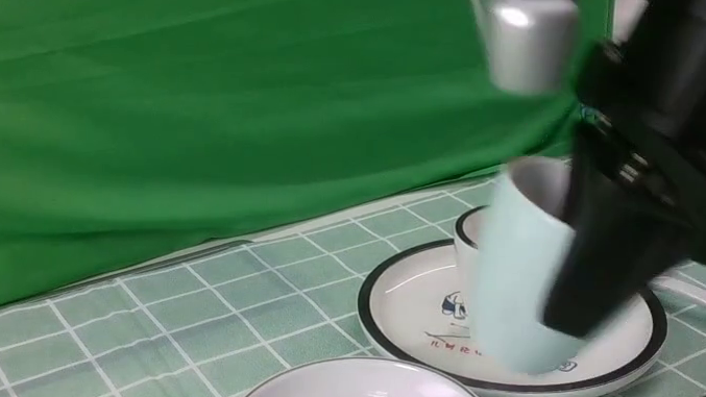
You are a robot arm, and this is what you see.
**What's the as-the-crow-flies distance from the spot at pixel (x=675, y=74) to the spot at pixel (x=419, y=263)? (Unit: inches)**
14.1

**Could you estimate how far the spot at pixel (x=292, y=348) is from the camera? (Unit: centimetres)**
57.7

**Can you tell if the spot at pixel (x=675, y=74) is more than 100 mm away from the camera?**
yes

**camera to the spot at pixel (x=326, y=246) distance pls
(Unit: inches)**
27.6

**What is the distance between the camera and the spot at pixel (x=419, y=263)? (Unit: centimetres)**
63.8

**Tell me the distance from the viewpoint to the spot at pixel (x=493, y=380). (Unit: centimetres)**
53.8

